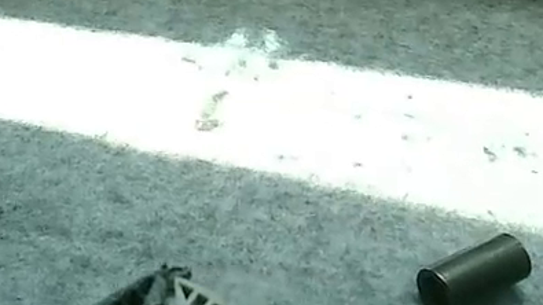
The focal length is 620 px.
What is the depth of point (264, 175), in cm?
25.4
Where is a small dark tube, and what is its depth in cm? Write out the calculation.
Location: (472, 274)
Edges: (421, 299), (524, 249)
Size in pixels = √((524 - 421)² + (299 - 249)²) = 114 px
True size ≈ 3.8 cm
Depth = focal length × true size / size in pixels = 620 × 3.8 / 114 = 20.7 cm
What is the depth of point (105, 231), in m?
0.24
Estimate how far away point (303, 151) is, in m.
0.26
